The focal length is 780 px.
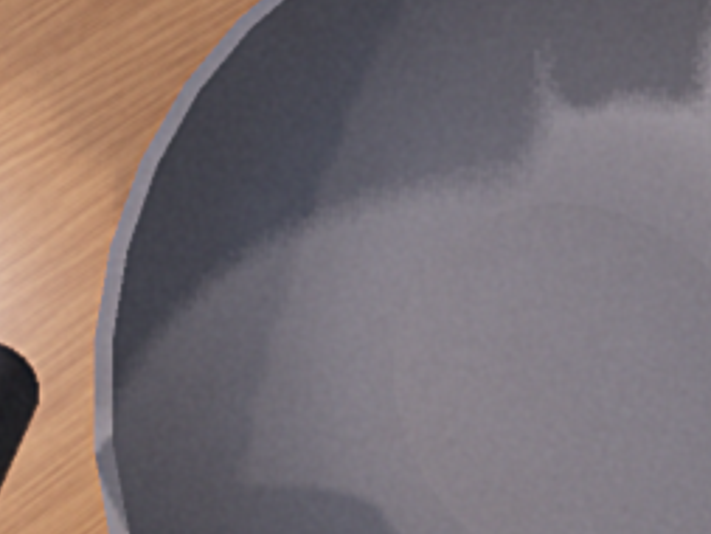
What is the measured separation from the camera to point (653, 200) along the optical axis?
0.19 meters

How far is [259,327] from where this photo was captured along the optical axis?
159 millimetres

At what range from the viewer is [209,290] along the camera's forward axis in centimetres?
15.0

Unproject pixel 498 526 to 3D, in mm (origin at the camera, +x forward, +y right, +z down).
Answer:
(167, 28, 53)

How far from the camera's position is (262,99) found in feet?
0.50

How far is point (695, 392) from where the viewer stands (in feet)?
0.58

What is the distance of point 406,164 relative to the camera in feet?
0.59

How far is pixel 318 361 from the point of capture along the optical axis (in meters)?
0.17

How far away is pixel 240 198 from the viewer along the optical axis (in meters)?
0.15
